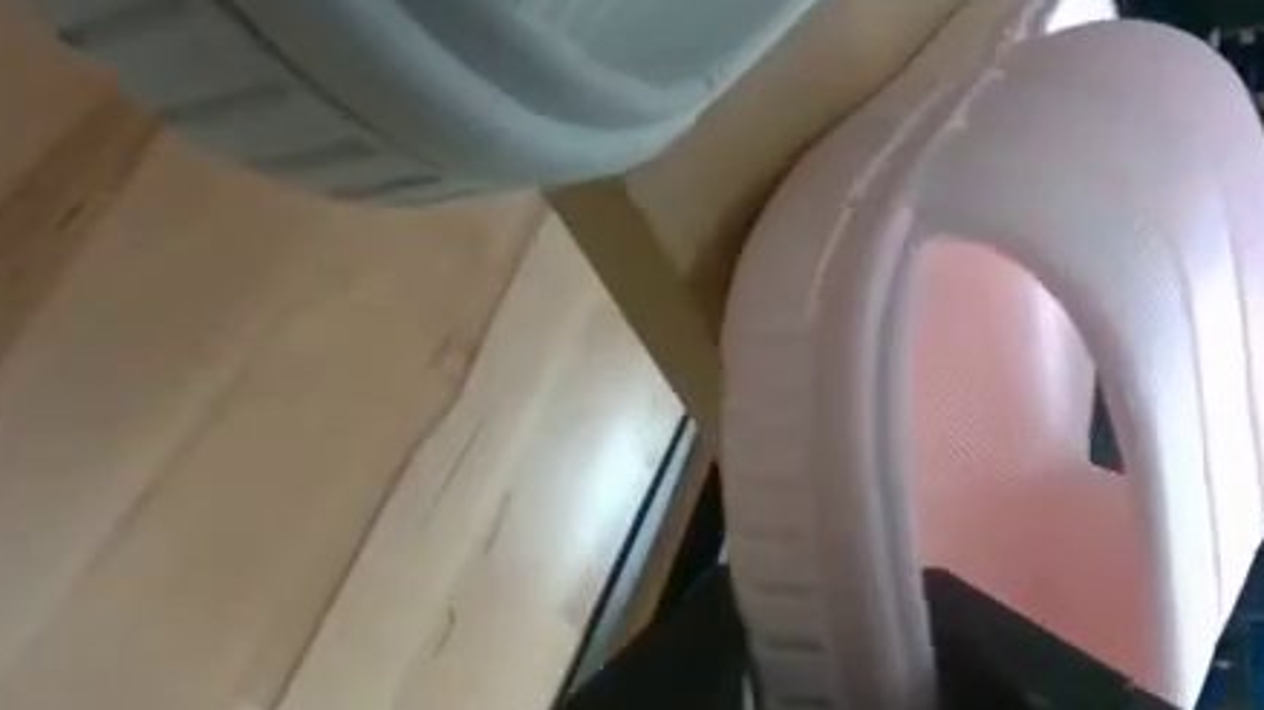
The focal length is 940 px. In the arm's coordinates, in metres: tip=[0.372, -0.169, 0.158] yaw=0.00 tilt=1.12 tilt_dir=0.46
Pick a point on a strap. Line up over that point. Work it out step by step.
Strap: pixel (1184, 275)
Going straight down, the gripper lands at: (81, 554)
Offset right in the picture ≈ 0.021 m
Offset up in the picture ≈ 0.039 m
Picture right, in the arm's axes = (cos(yaw), sin(yaw)) = (cos(0.00), sin(0.00)) = (1.000, 0.000)
Picture up, in the arm's axes = (-sin(yaw), cos(yaw)) = (0.000, 1.000)
Move = offset right × picture right + offset up × picture up = 0.021 × (1.000, 0.000) + 0.039 × (0.000, 1.000) = (0.021, 0.039) m
New position = tip + move = (0.372, -0.169) + (0.021, 0.039) = (0.393, -0.130) m
Distance to move = √(0.021² + 0.039²) = 0.044 m
Lined up to begin with (within 0.02 m)? 0.044 ≥ 0.02, so no
